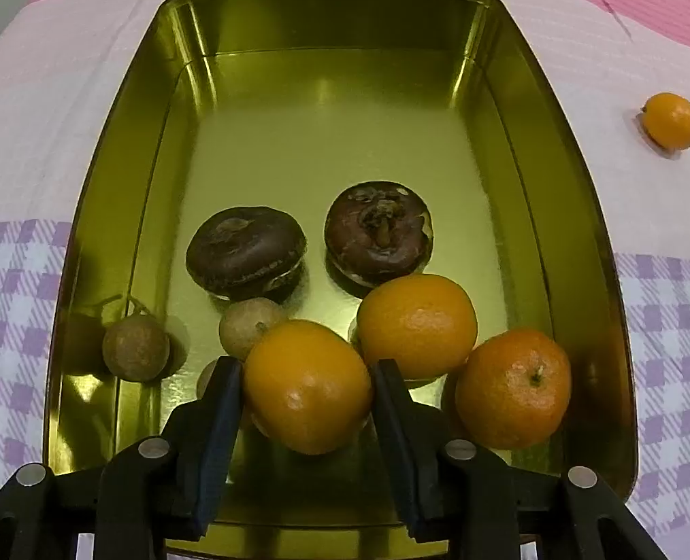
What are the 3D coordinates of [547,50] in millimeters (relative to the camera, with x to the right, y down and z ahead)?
(139, -149, 224)

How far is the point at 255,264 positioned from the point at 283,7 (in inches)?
5.60

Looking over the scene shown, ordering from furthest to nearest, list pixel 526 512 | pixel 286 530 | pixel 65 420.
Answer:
pixel 286 530 > pixel 65 420 > pixel 526 512

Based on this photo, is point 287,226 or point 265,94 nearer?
point 287,226

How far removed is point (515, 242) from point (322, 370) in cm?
11.1

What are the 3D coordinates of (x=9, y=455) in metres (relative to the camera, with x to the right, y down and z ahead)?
(-0.143, 0.080, 0.127)

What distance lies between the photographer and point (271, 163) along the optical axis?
0.592ft

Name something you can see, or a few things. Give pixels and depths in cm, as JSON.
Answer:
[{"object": "smooth round orange", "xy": [306, 388], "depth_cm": 10.2}, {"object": "gold tin", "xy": [595, 235], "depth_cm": 12.3}]

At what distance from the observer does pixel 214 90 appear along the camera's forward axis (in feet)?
0.643

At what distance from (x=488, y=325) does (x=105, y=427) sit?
0.487ft

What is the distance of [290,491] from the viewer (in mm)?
134

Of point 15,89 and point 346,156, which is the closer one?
point 346,156

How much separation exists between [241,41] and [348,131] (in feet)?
0.277

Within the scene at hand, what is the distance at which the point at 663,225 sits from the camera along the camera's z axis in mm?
180

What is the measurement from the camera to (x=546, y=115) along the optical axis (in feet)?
0.483

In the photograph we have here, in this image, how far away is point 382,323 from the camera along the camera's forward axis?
128 millimetres

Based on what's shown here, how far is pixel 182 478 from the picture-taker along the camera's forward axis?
0.225 ft

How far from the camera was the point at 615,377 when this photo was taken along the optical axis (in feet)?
0.361
